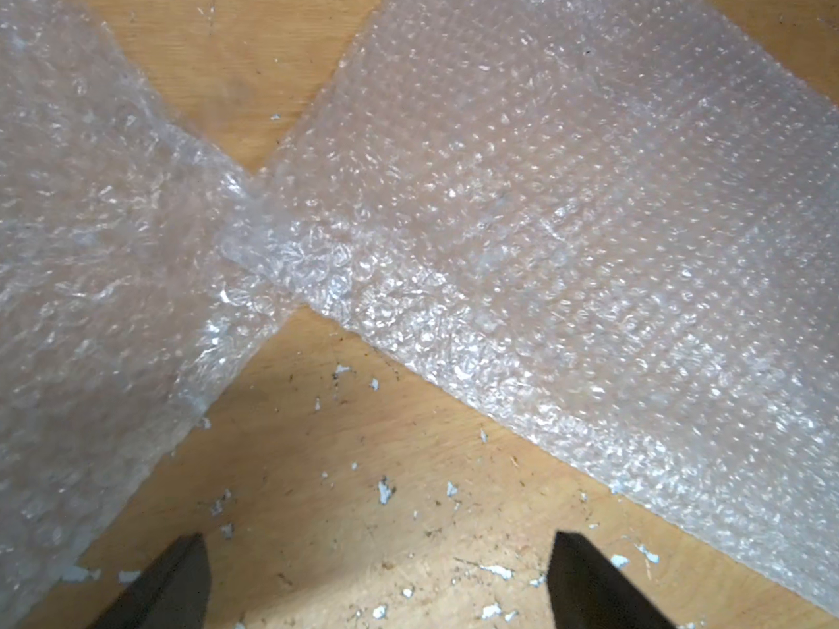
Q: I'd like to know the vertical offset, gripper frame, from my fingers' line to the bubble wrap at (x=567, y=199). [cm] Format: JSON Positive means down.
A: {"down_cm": -3.0}
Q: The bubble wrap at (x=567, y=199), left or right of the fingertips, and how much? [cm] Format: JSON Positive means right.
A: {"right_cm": 10.4}
